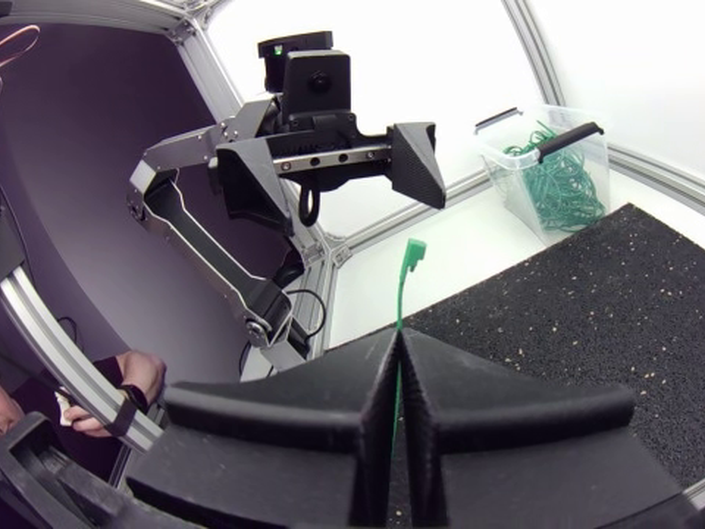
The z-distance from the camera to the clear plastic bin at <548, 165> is 18 inches.
